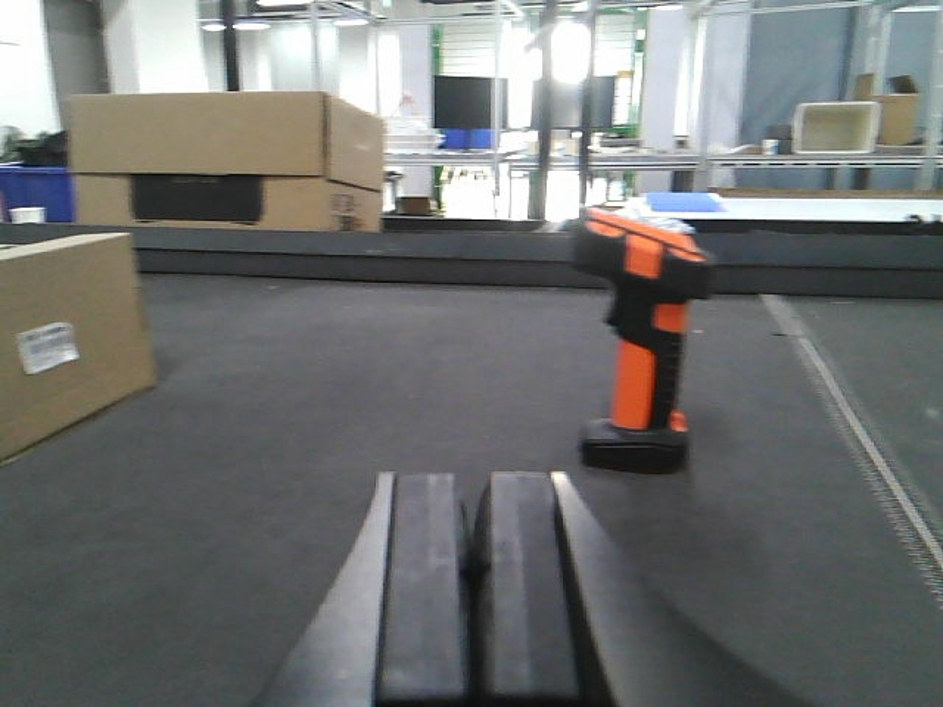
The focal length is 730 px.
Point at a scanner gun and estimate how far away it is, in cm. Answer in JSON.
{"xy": [641, 346], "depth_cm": 47.5}
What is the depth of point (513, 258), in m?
1.09
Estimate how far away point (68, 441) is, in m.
0.59
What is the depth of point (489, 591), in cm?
9.1
